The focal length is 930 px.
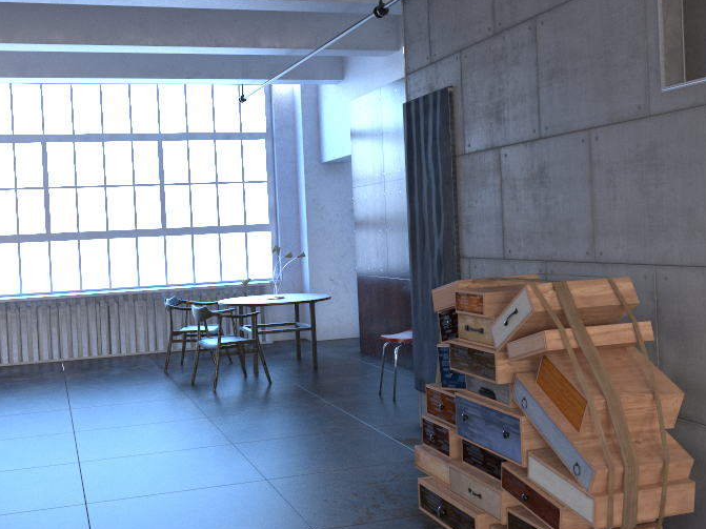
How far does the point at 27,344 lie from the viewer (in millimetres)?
12107

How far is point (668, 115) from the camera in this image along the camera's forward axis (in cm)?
420

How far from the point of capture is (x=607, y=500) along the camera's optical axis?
3641 mm

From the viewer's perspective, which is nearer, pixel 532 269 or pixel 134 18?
pixel 532 269

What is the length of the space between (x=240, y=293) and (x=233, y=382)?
323cm

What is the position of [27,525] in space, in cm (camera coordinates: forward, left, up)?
(522, 181, -145)

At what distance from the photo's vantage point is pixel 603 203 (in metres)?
4.73

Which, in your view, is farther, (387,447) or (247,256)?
(247,256)

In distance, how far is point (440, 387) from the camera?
5213 mm

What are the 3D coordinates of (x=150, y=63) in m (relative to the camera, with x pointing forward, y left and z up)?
(11.14, 2.43, 2.41)

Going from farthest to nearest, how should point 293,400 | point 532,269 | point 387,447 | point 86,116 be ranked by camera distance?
1. point 86,116
2. point 293,400
3. point 387,447
4. point 532,269

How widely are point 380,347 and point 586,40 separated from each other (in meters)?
6.69

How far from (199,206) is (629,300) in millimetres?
9684

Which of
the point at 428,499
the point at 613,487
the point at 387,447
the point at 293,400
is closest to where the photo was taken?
the point at 613,487

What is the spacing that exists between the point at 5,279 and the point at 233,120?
12.3ft

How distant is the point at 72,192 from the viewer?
41.1ft

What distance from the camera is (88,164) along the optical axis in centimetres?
1260

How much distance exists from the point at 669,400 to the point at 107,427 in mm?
5228

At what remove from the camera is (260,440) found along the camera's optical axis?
7066mm

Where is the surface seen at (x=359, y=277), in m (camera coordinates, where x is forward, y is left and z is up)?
(11.65, -0.08, -0.16)

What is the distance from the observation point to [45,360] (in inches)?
478

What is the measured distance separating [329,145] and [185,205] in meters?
2.21

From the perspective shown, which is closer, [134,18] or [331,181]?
[134,18]
